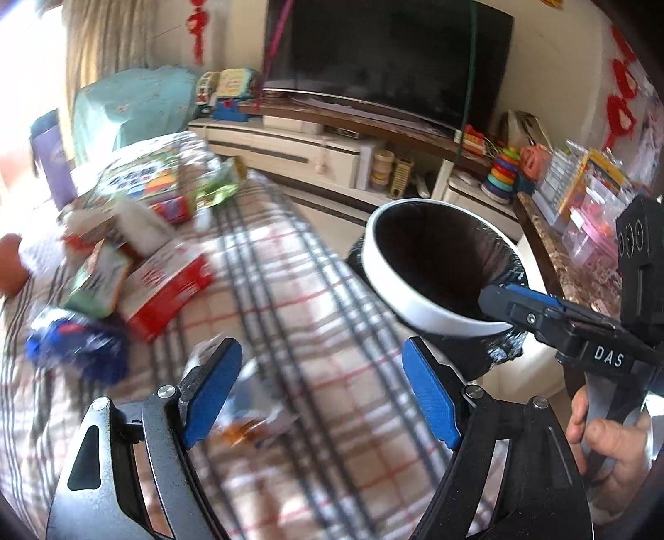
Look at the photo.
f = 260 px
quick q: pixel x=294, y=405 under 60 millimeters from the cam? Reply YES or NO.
NO.
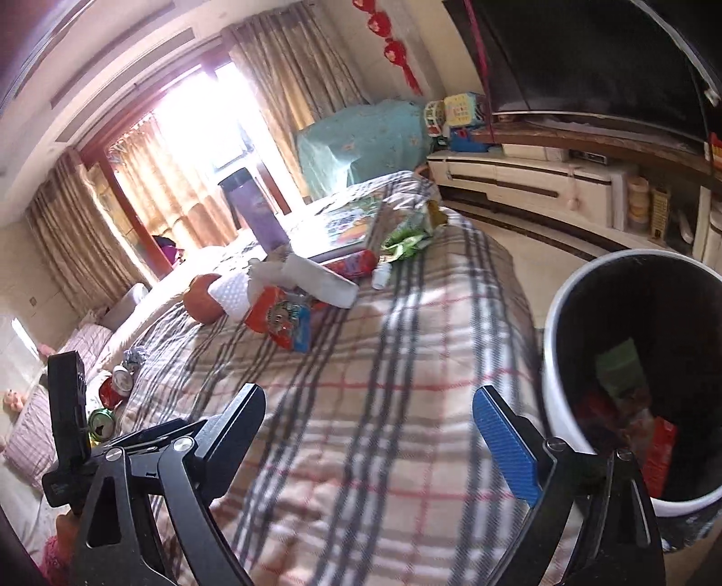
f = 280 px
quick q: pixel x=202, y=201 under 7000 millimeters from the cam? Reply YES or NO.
YES.
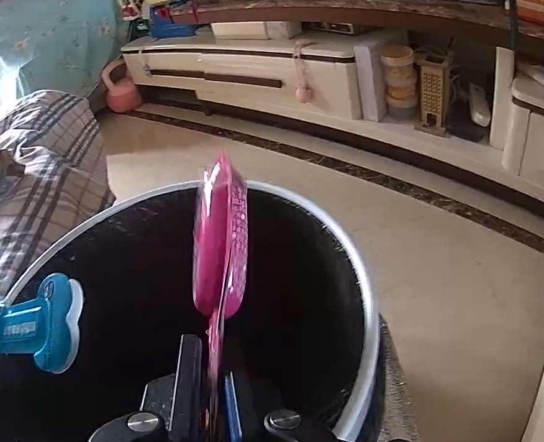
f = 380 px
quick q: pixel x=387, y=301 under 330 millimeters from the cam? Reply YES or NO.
NO.
